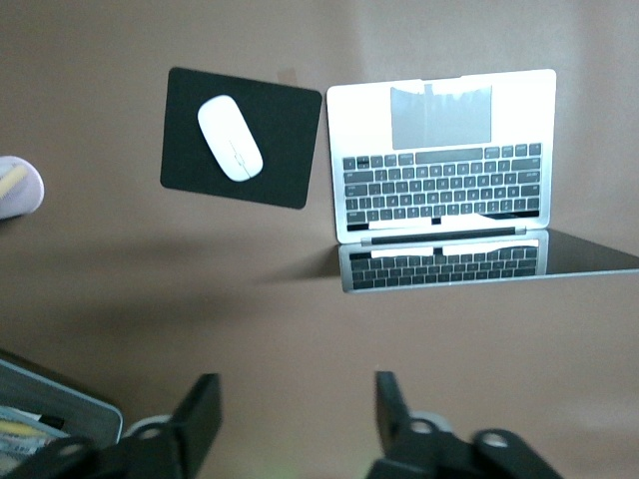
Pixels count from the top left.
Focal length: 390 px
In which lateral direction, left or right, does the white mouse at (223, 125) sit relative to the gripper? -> Going by the photo, left.
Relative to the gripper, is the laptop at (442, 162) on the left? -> No
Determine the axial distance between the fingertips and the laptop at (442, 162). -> The laptop at (442, 162): 37.7 centimeters.
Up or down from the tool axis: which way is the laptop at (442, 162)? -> You'd move up.
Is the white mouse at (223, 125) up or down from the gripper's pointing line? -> The gripper should go up.
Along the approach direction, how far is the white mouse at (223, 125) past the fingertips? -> 35.6 centimeters more.
